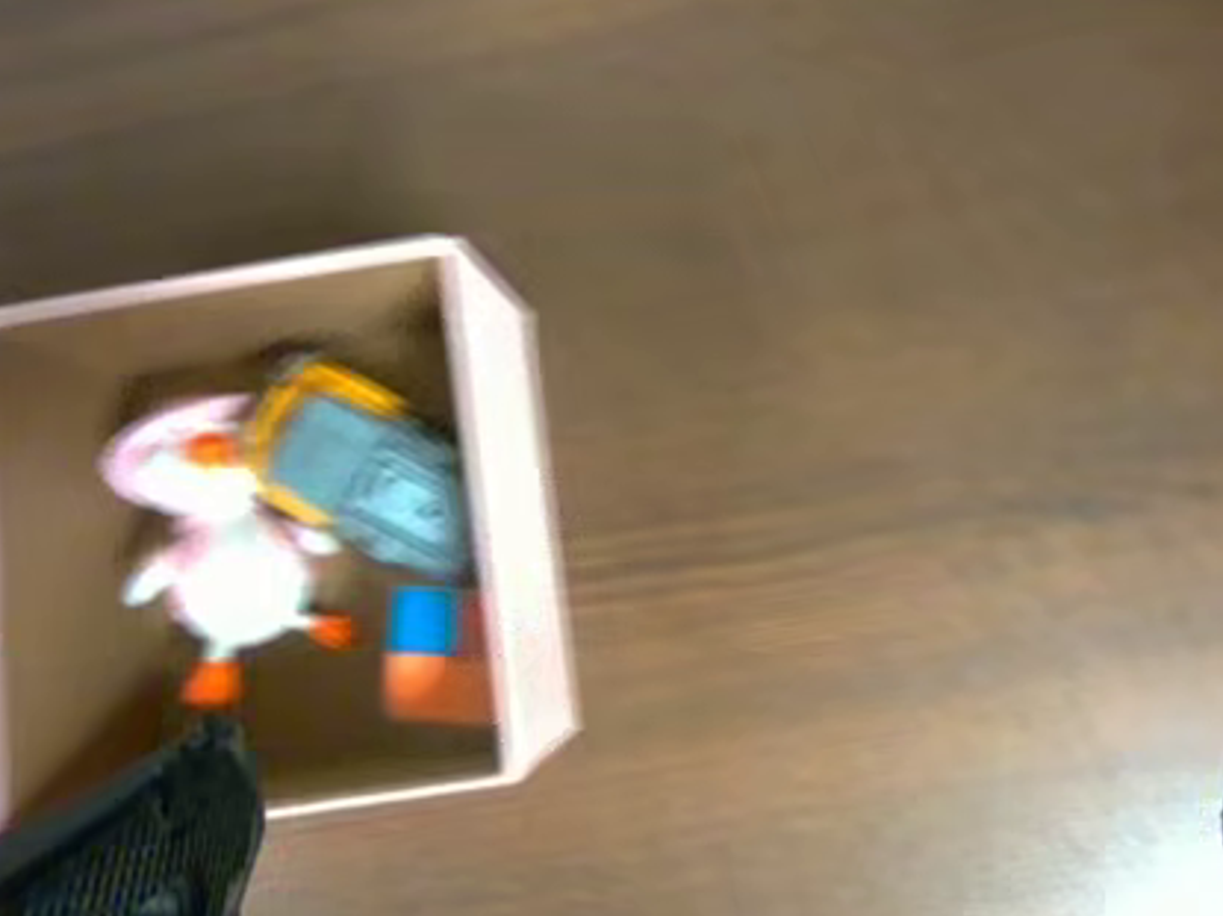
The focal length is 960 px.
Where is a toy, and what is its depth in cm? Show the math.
Position in the image: (234, 575)
Edge pixels: (153, 417), (265, 641)
Apparent size = √((265 − 153)² + (641 − 417)²) = 250 px
Real size ≈ 10.0 cm
Distance from the camera = focal length × real size / apparent size = 960 × 10.0 / 250 = 38.4 cm
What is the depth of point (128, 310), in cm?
34.9
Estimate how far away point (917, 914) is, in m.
0.390
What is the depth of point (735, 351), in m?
0.429
